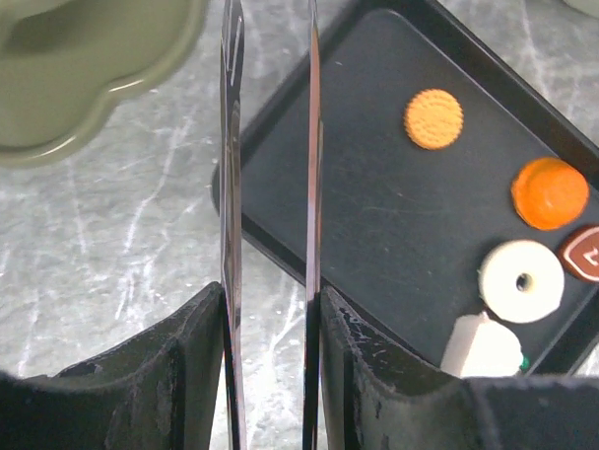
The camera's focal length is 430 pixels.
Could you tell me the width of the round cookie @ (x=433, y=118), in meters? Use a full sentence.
The width across the round cookie @ (x=433, y=118) works out to 0.049m.
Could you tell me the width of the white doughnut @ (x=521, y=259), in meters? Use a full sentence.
The width across the white doughnut @ (x=521, y=259) works out to 0.070m.
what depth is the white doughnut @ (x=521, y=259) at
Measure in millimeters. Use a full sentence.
In this image, the depth of the white doughnut @ (x=521, y=259) is roughly 347mm.
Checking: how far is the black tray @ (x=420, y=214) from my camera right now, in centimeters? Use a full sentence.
Along the camera's viewing axis, the black tray @ (x=420, y=214) is 36.5cm out.
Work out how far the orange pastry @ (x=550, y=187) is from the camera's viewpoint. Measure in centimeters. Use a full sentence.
In this image, the depth of the orange pastry @ (x=550, y=187) is roughly 34.8cm.
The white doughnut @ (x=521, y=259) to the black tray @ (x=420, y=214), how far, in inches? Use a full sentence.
The vector from the white doughnut @ (x=521, y=259) to the black tray @ (x=420, y=214) has a length of 3.5in.
